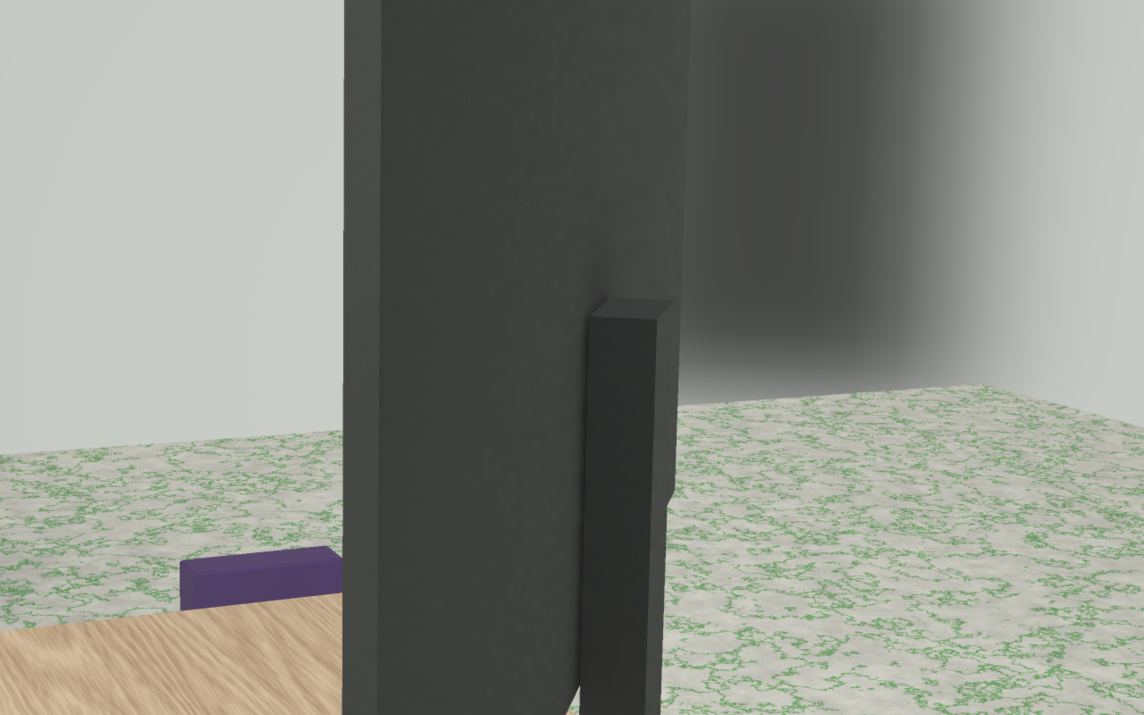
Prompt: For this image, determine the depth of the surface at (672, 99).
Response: 91.7 cm.

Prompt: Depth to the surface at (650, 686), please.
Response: 70.7 cm.

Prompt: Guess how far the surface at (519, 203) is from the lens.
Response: 53.9 cm.

